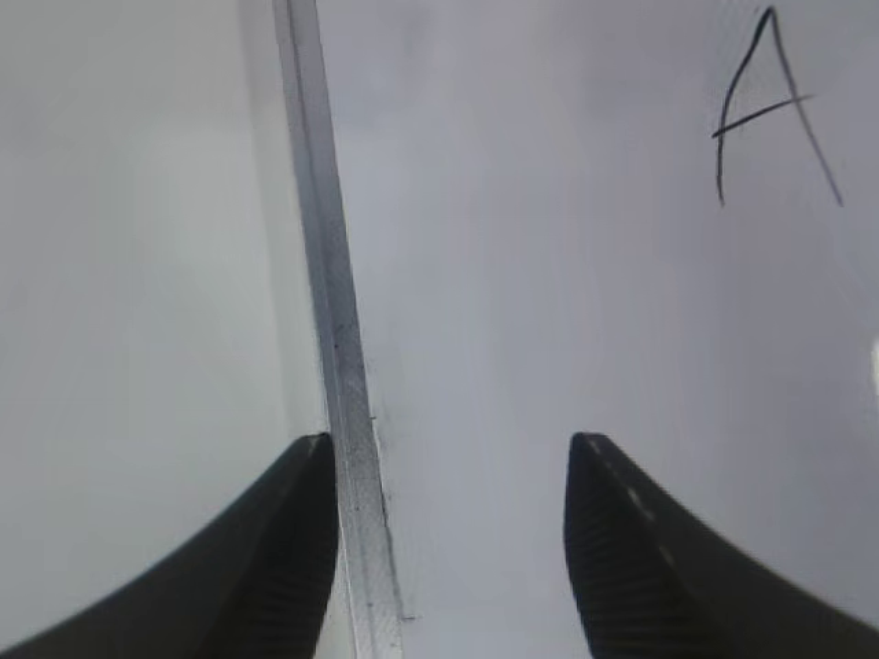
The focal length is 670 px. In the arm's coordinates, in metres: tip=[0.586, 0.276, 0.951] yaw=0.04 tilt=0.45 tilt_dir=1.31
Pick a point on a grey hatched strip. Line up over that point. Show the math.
Grey hatched strip: pixel (367, 556)
Spot straight below the gripper: (393, 409)
Gap right in the picture ≈ -0.009 m
Gap up in the picture ≈ -0.054 m
Picture right, in the arm's axes = (cos(yaw), sin(yaw)) = (cos(0.04), sin(0.04)) = (0.999, 0.040)
Picture up, in the arm's axes = (-sin(yaw), cos(yaw)) = (-0.040, 0.999)
Move = gap right * picture right + gap up * picture up = -0.009 * (0.999, 0.040) + (-0.054) * (-0.040, 0.999) = (-0.007, -0.054) m
Goal = tip + move = (0.586, 0.276) + (-0.007, -0.054) = (0.579, 0.222) m
Distance to move = sqrt((-0.007)^2 + (-0.054)^2) = 0.054 m
Lined up already (within 0.02 m)? 0.054 >= 0.02, so no
